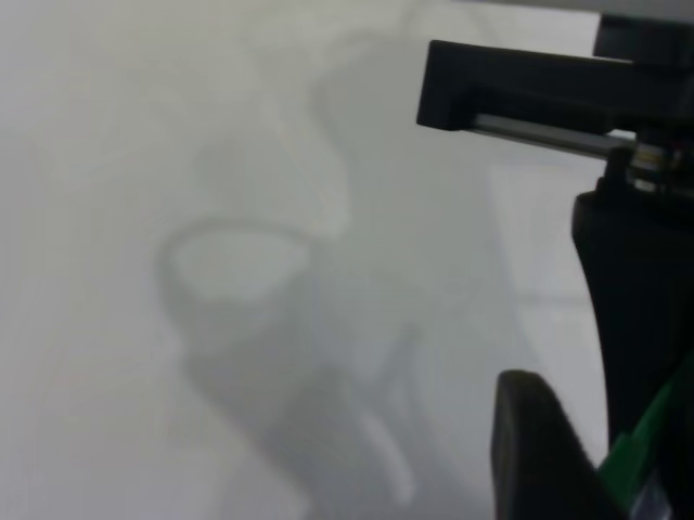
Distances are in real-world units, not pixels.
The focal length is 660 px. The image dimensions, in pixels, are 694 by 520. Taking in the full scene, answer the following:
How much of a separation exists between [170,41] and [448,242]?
5.64 inches

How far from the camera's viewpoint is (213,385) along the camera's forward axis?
0.705ft

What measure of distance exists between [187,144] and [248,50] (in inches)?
2.33

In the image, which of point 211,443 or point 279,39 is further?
point 279,39

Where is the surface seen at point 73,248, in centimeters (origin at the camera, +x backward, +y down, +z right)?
(-22.5, -0.7, -9.5)

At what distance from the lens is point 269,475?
208 mm

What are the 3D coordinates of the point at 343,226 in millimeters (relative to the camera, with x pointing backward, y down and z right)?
(-252, -16, -4)

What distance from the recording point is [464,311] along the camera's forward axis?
0.247 metres

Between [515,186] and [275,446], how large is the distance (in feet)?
0.488

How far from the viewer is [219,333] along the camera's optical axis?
0.729ft

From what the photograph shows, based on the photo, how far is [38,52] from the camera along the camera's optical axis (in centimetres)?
25.8

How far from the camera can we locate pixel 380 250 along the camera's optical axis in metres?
0.252

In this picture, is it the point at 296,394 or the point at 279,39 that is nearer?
the point at 296,394

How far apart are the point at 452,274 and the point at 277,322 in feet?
0.233

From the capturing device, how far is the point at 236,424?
212mm

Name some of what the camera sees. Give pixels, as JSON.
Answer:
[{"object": "green zipper", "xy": [640, 439]}]

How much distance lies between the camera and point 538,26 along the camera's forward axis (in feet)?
1.102
